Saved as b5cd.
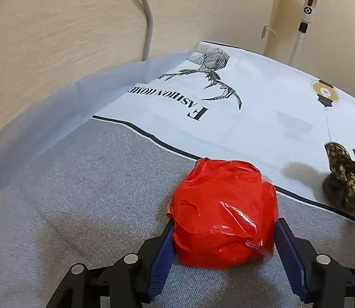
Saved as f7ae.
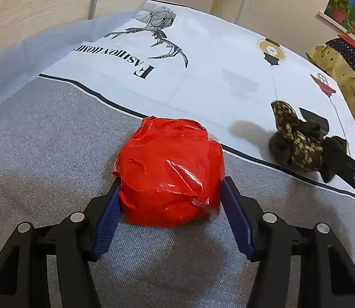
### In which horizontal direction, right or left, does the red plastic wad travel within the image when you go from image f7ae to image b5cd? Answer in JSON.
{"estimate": "right"}

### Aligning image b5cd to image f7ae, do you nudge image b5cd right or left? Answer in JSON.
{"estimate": "left"}

